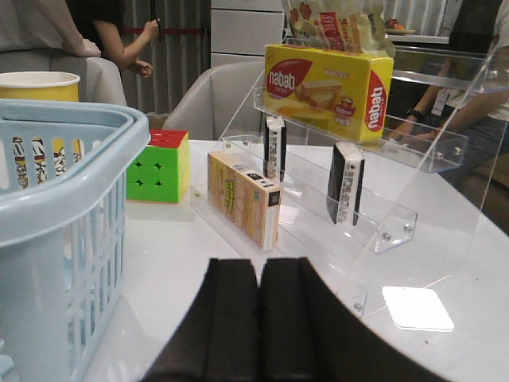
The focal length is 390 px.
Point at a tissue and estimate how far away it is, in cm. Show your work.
Position in the image: (347, 182)
Edges: (340, 223), (349, 143)
Size in the image = sqrt((349 - 340)^2 + (223 - 143)^2) = 81 px
Actual size ≈ 8.2 cm
Depth = focal length * actual size / size in the image = 390 * 8.2 / 81 = 39.5 cm
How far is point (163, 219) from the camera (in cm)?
56.1
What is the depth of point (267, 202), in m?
0.461
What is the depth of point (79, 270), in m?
0.268
